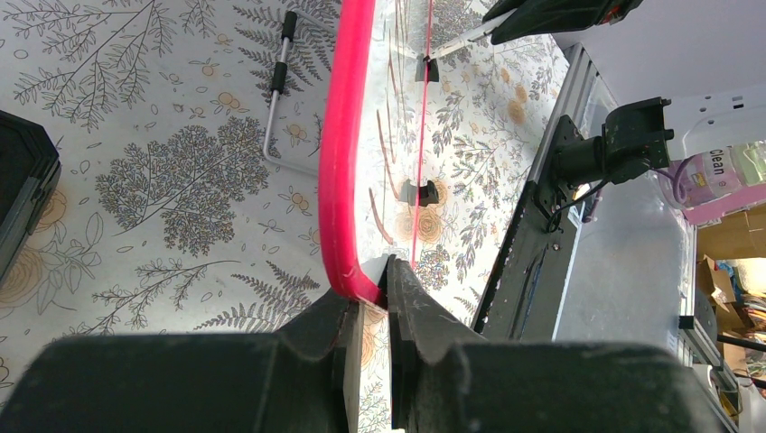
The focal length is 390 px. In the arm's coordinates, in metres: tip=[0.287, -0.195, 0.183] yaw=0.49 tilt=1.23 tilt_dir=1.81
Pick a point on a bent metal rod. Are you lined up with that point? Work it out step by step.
Bent metal rod: at (275, 99)
Going straight down, the gripper lands at: (245, 297)
Offset right in the picture ≈ 0.006 m
Offset up in the picture ≈ 0.164 m
Picture right, in the arm's axes = (cos(yaw), sin(yaw)) = (cos(0.49), sin(0.49)) = (0.882, 0.471)
Picture up, in the arm's axes = (-sin(yaw), cos(yaw)) = (-0.471, 0.882)
Move = offset right * picture right + offset up * picture up = 0.006 * (0.882, 0.471) + 0.164 * (-0.471, 0.882) = (-0.072, 0.147) m
Target = tip + move = (0.287, -0.195) + (-0.072, 0.147) = (0.215, -0.048) m
Distance to move = sqrt((-0.072)^2 + 0.147^2) = 0.164 m
Lined up (within 0.02 m)? 0.164 >= 0.02, so no
